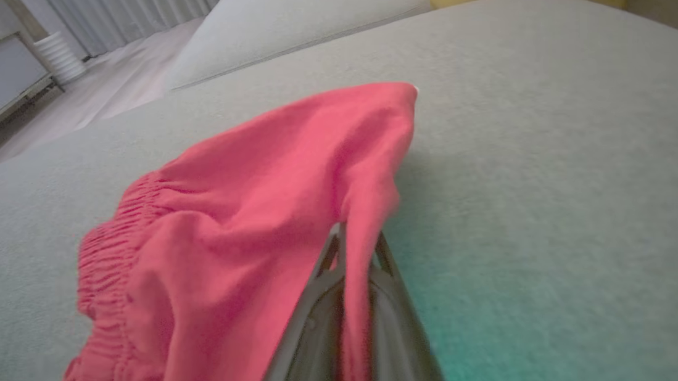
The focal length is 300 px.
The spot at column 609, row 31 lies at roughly 9.6 in from the camera.
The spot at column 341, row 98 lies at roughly 5.5 in from the camera.
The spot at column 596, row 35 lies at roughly 9.5 in from the camera.
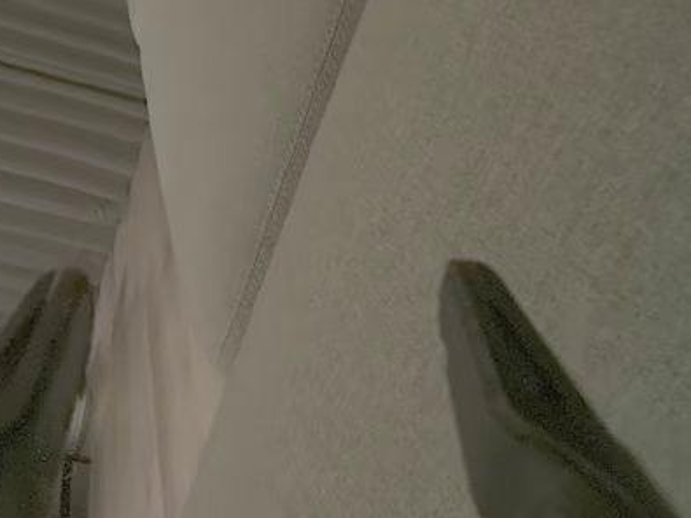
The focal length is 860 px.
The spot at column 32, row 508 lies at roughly 3.3 in from the camera.
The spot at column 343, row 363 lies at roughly 11.7 in from the camera.
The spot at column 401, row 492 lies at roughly 9.7 in from the camera.
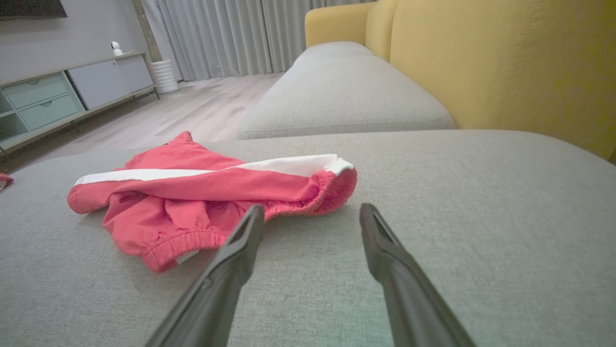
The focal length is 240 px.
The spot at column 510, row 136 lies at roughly 14.1 in from the camera.
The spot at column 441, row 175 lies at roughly 10.4 in from the camera.
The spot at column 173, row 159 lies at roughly 11.3 in from the camera.
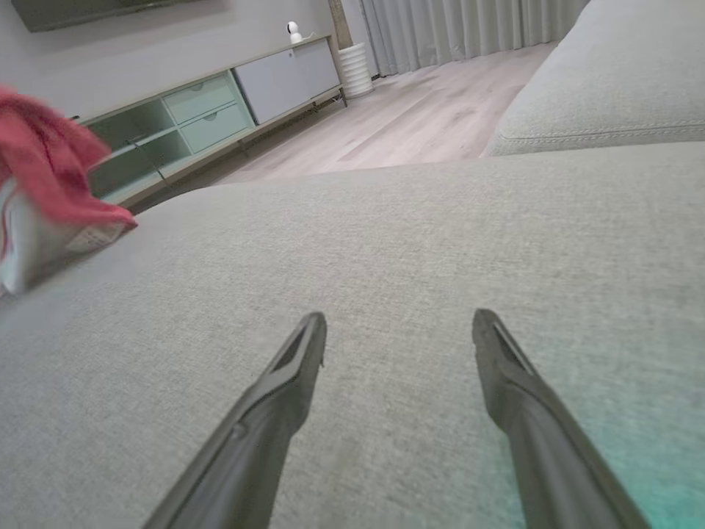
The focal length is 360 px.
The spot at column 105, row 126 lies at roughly 72.3 in from the camera.
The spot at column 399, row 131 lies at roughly 75.4 in from the camera.
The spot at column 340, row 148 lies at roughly 77.5 in from the camera.
